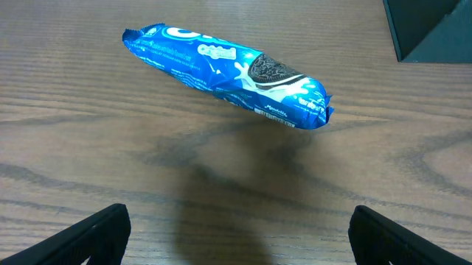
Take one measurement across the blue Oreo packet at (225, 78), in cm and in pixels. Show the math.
Actual span ~ 4.7 cm
Opposite edges: (218, 97), (239, 44)
Apparent span = sqrt((239 - 218)**2 + (97 - 44)**2) = 57 px
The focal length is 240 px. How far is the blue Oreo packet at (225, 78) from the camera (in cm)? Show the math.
Depth = focal length * actual span / apparent span = 240 * 4.7 / 57 = 19.8 cm
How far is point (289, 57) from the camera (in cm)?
24.1
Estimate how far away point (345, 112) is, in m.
0.218
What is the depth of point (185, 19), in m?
0.260
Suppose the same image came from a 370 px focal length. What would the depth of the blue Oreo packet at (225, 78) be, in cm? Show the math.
Depth = focal length * actual span / apparent span = 370 * 4.7 / 57 = 30.5 cm
